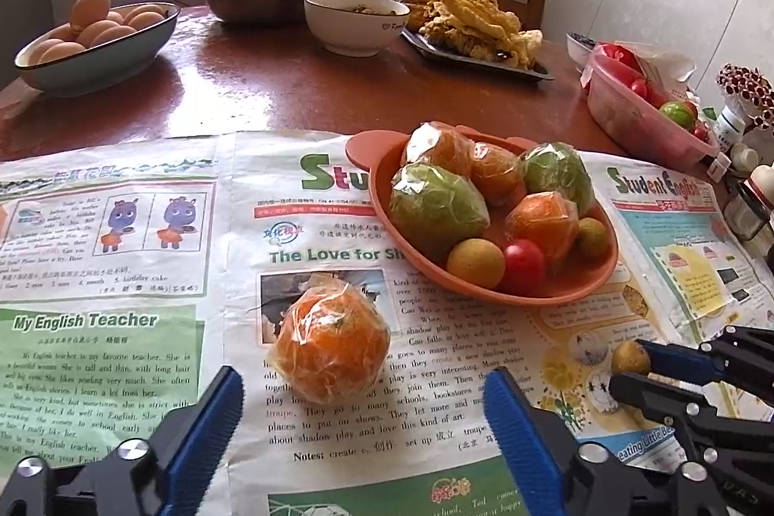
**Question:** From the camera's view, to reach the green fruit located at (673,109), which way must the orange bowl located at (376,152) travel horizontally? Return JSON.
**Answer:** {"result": "right"}

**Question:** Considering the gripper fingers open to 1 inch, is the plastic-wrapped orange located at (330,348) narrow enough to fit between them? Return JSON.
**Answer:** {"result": false}

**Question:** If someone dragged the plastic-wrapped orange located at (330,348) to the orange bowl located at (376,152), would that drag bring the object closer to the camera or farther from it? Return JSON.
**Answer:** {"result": "farther"}

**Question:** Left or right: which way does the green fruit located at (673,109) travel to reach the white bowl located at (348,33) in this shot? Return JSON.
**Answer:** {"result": "left"}

